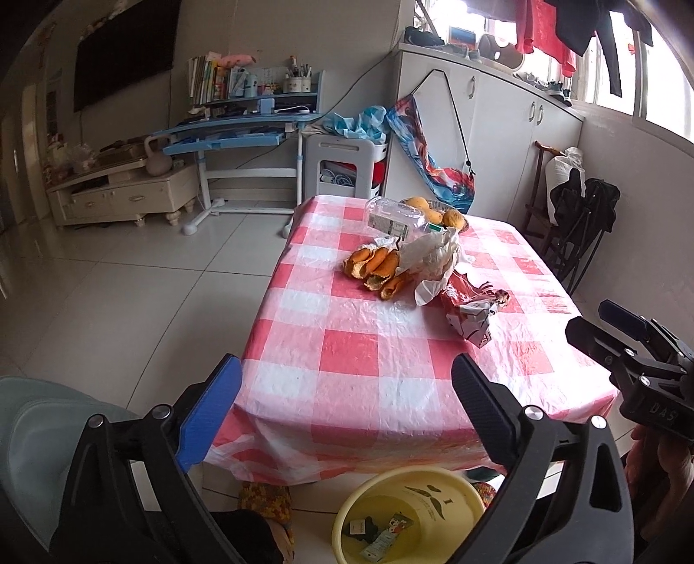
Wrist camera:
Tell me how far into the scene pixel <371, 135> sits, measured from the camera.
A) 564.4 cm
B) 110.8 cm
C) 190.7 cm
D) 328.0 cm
B)
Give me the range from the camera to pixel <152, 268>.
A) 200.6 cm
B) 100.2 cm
B)
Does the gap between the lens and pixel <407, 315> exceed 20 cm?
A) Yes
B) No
A)
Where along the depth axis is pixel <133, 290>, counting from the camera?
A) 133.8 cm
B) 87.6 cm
B)
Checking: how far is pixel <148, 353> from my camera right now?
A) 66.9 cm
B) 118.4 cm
A)
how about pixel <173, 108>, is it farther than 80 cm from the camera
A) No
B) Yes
B)
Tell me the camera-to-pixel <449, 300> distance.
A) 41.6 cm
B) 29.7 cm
B)
